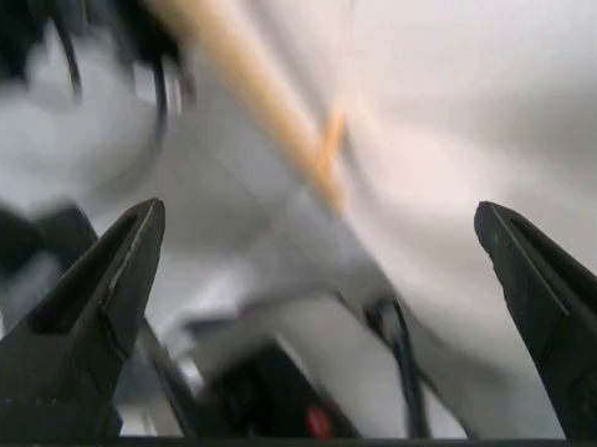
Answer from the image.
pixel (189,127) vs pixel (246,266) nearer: pixel (189,127)
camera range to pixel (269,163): 86.1 centimetres
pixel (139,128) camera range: 67.2 centimetres
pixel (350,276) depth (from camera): 82.6 centimetres
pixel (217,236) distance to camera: 89.5 centimetres
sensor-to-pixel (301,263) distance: 89.2 centimetres
